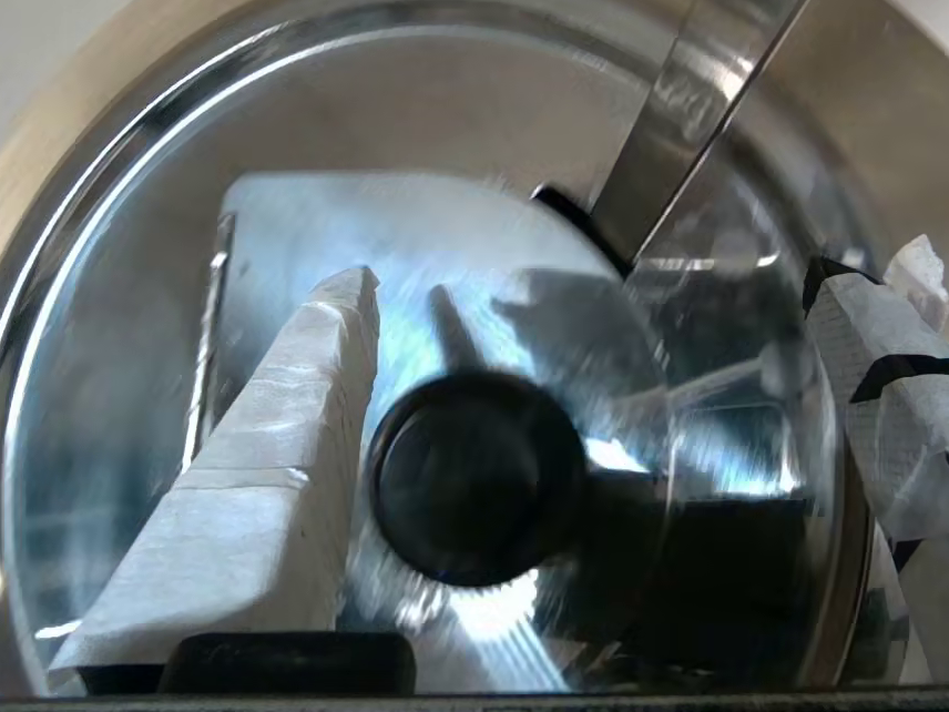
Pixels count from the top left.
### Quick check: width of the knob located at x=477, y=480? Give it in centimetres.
The real-world width of the knob located at x=477, y=480 is close to 3.1 cm.

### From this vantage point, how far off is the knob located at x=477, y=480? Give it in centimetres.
Looking through the camera, the knob located at x=477, y=480 is about 9.8 cm away.

